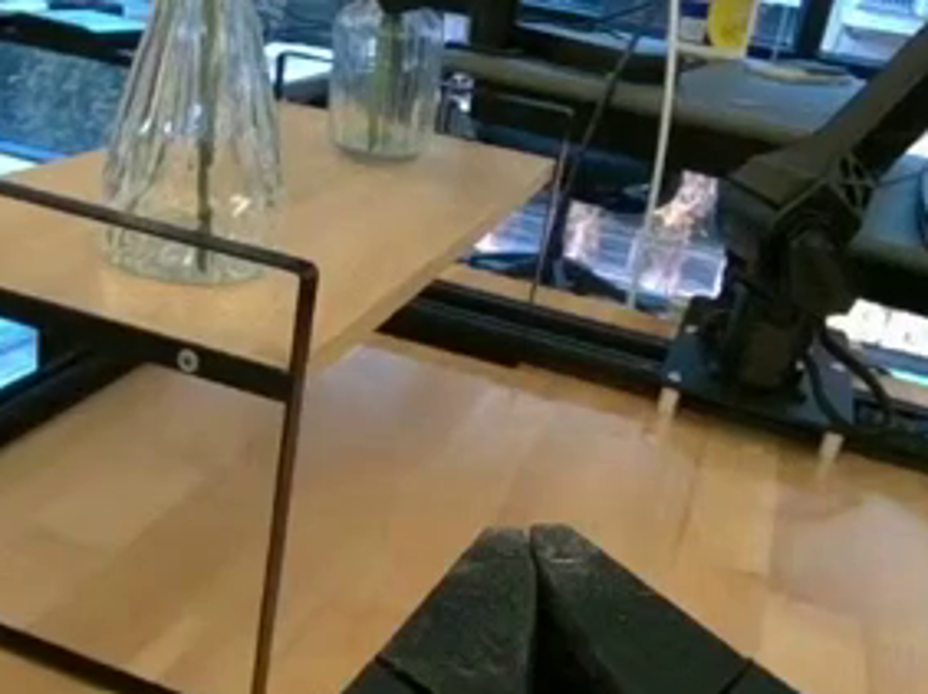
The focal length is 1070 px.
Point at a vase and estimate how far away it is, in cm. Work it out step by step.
Location: (386, 44)
Opposite edges: (334, 76), (439, 83)
Size in pixels = sqrt((439 - 334)**2 + (83 - 76)**2) = 105 px
Physical size ~ 5.9 cm
Depth = focal length * physical size / size in pixels = 1070 * 5.9 / 105 = 60.1 cm
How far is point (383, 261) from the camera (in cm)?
44.1
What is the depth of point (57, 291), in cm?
35.5
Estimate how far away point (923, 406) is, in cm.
72.8
